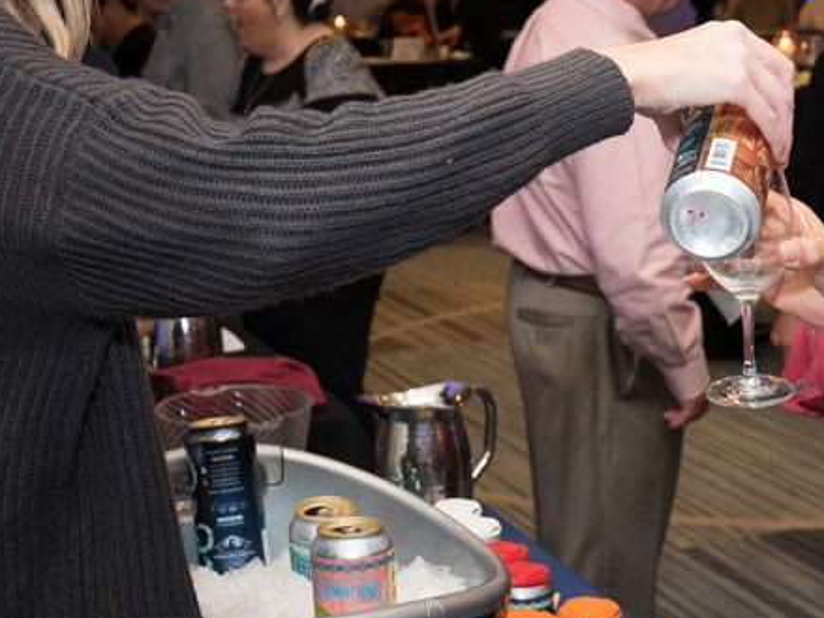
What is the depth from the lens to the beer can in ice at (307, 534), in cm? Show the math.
Opposite edges: (347, 496), (292, 570)
Real span across the view ~ 8.2 cm
Span in the image = sqrt((347 - 292)**2 + (570 - 496)**2) = 92 px
Focal length ~ 1590 px
Depth = focal length * real span / span in the image = 1590 * 8.2 / 92 = 141.7 cm
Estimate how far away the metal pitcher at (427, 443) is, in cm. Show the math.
Opposite edges: (360, 403), (496, 403)
Real span across the view ~ 18.7 cm
Span in the image = 496 - 360 = 136 px
Depth = focal length * real span / span in the image = 1590 * 18.7 / 136 = 218.6 cm
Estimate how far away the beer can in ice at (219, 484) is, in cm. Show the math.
Opposite edges: (217, 415), (234, 570)
Real span across the view ~ 14.6 cm
Span in the image = sqrt((234 - 217)**2 + (570 - 415)**2) = 156 px
Depth = focal length * real span / span in the image = 1590 * 14.6 / 156 = 148.8 cm
